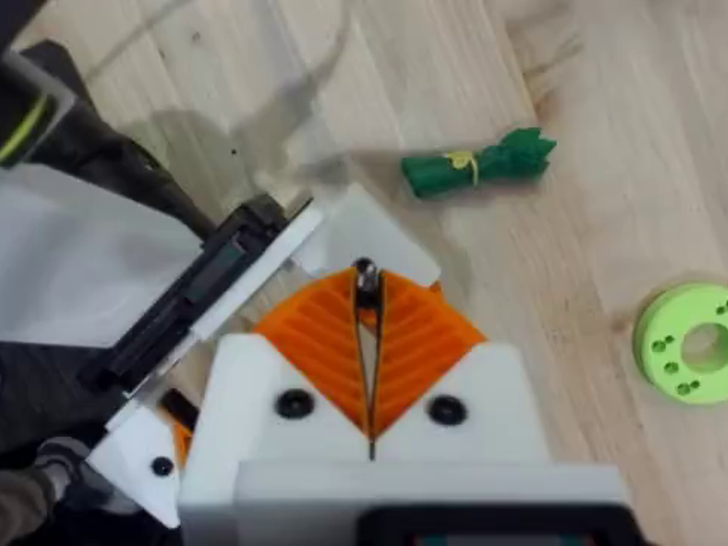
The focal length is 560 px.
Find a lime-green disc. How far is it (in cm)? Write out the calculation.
Location: (706, 378)
Opposite edges: (702, 284), (702, 402)
Size in pixels = 402 - 284 = 118 px
Actual size ≈ 8.7 cm
Depth = focal length * actual size / size in pixels = 560 * 8.7 / 118 = 41.3 cm
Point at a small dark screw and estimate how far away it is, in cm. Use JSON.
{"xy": [446, 408], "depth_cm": 12.4}
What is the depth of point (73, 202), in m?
0.161
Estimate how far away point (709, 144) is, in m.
0.392
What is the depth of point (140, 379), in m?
0.232
